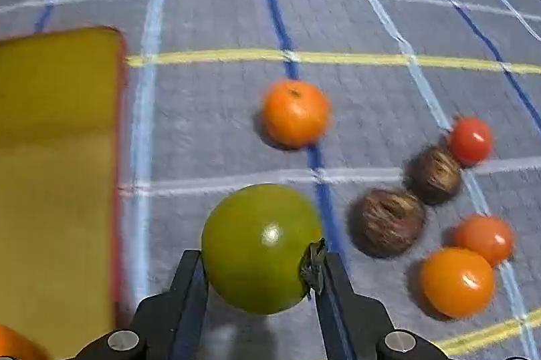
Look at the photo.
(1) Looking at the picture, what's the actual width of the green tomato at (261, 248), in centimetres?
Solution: about 3.2 centimetres
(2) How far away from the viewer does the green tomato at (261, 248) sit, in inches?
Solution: about 4.6 inches
